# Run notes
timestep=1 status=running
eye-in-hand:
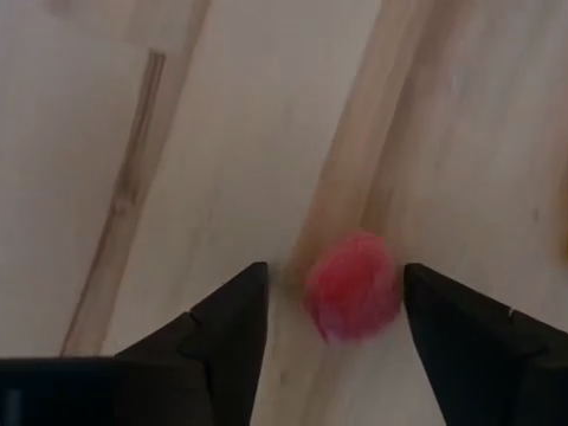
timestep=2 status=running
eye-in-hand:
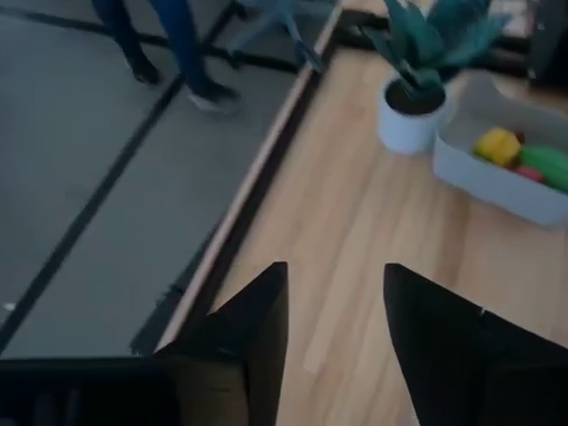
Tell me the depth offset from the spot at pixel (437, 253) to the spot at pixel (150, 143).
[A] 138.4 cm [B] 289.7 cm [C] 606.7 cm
A
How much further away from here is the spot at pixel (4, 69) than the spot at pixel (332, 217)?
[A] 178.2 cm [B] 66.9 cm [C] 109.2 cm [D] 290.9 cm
A
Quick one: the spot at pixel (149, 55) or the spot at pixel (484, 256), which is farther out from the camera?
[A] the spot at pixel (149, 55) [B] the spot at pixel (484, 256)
A
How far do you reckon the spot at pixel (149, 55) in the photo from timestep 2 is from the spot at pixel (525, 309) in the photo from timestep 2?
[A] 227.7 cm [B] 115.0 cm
A
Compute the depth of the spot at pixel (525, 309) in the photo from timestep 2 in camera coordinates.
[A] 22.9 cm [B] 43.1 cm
B
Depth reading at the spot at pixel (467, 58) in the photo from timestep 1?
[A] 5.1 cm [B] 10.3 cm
B
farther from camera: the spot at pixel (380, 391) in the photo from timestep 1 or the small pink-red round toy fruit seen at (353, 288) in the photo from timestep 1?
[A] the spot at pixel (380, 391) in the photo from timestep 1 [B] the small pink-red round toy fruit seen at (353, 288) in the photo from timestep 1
A
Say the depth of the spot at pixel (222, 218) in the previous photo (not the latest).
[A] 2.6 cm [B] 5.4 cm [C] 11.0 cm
C
